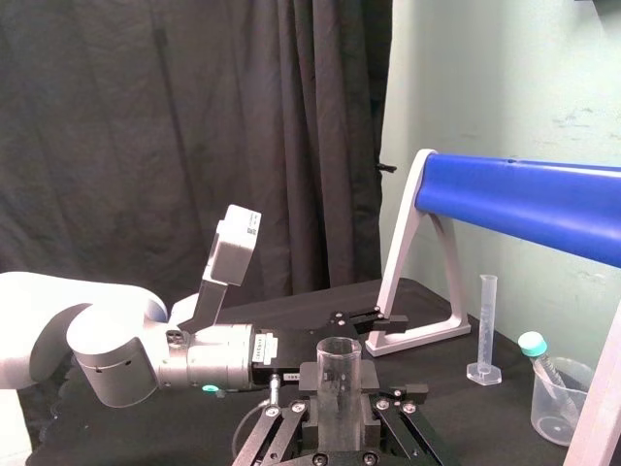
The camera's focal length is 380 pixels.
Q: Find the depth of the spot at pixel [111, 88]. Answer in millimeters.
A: around 1013 millimeters
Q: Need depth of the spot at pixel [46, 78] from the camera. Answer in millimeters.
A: around 985 millimeters
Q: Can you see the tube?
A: yes
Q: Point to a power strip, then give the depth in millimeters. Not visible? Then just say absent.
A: absent
